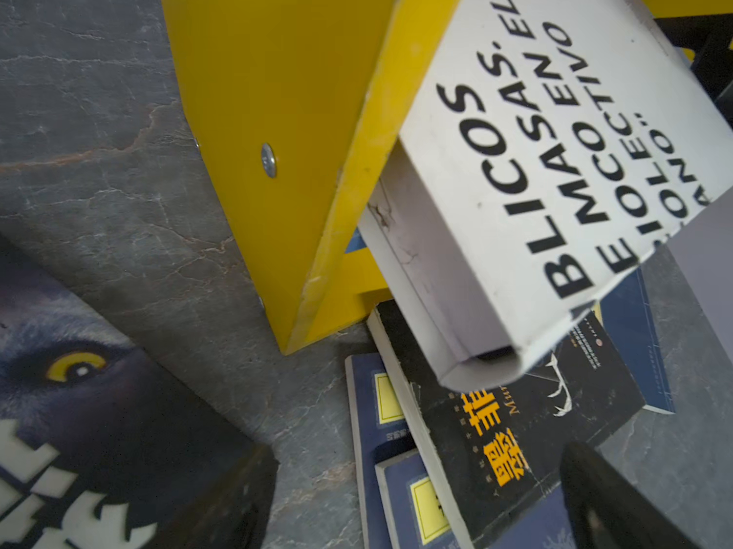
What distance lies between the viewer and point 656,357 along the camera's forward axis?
0.320m

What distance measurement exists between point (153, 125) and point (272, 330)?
0.176 meters

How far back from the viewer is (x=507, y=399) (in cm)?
22.3

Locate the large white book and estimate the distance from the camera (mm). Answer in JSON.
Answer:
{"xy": [546, 166], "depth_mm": 95}

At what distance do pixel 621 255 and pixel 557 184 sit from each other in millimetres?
27

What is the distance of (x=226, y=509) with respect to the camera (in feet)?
0.252

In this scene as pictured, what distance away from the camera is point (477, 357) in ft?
0.283

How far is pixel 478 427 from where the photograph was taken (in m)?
0.207

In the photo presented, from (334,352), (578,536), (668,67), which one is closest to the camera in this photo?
(578,536)

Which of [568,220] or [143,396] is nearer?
[568,220]

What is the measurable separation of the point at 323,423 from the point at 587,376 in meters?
0.216

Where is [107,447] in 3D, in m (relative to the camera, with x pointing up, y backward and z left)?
(-0.077, -0.175, 0.121)

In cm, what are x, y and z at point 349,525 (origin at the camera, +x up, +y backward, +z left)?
(-14.4, -20.4, 0.9)

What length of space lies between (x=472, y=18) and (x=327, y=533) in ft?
0.826

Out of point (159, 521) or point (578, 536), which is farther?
point (159, 521)

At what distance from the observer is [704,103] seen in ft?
0.502

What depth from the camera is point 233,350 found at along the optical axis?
227 mm

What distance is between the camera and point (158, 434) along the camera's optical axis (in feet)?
0.600
